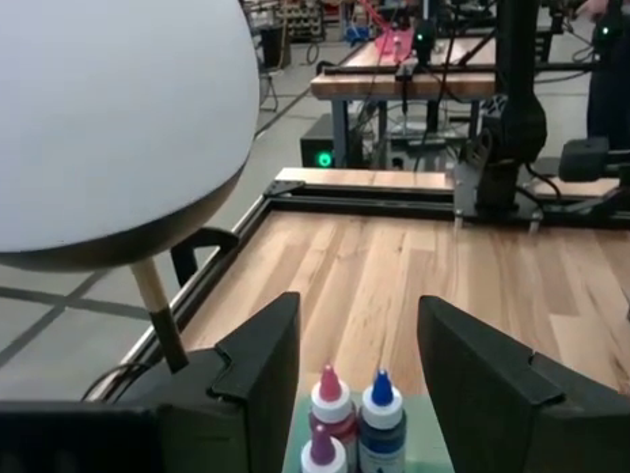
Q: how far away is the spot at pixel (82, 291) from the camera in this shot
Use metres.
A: 2.214 metres
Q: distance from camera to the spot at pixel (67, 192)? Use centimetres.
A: 18.6 centimetres
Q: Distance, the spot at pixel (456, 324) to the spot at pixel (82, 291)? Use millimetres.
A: 2450 millimetres
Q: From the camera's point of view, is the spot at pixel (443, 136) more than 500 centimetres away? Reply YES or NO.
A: NO
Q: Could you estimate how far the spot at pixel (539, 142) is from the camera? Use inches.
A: 23.4 inches
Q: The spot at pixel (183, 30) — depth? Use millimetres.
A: 190 millimetres
